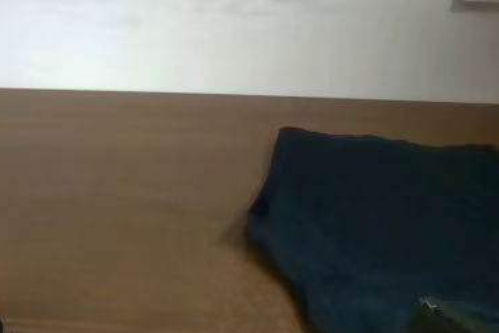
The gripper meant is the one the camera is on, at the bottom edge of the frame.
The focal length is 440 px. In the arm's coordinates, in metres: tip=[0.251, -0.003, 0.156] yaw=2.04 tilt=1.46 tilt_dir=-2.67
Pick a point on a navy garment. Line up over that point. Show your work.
Navy garment: pixel (392, 220)
Where the gripper would land: below the image
Gap right in the image ≈ 0.174 m
Gap up in the image ≈ 0.246 m
Image right, in the arm's axes = (cos(yaw), sin(yaw)) = (cos(2.04), sin(2.04)) = (-0.452, 0.892)
Image up, in the arm's axes = (-sin(yaw), cos(yaw)) = (-0.892, -0.452)
Move = gap right × image right + gap up × image up = 0.174 × (-0.452, 0.892) + 0.246 × (-0.892, -0.452) = (-0.298, 0.044) m
New position = tip + move = (0.251, -0.003) + (-0.298, 0.044) = (-0.047, 0.041) m
Distance to move = √((-0.298)² + 0.044²) = 0.301 m
Lined up to begin with (within 0.02 m)? 0.301 ≥ 0.02, so no
